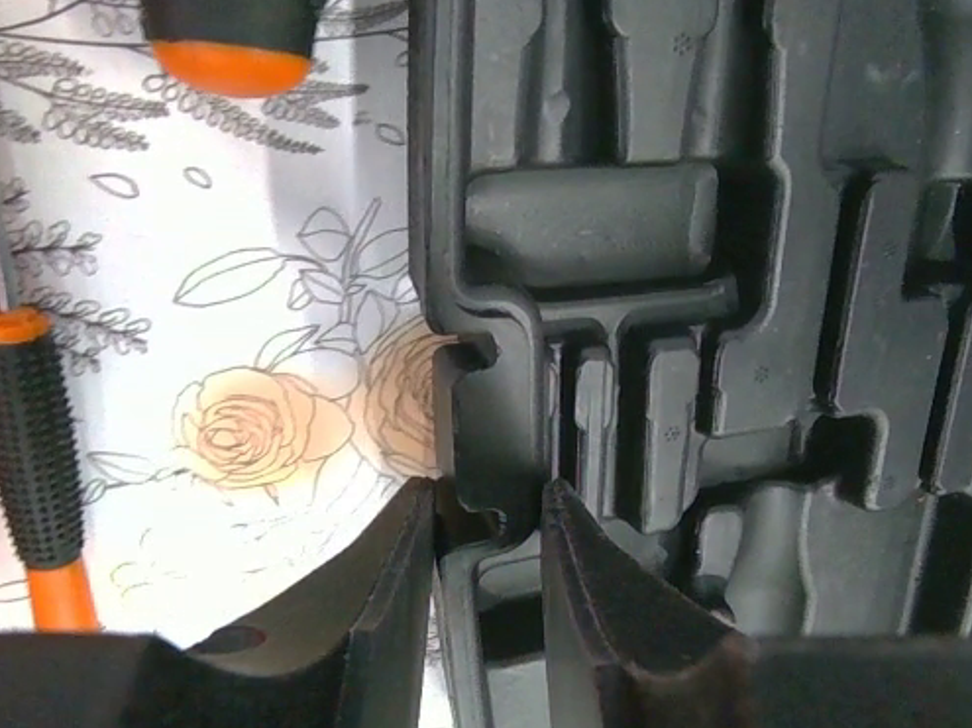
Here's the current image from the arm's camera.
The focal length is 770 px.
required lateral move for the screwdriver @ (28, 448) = left
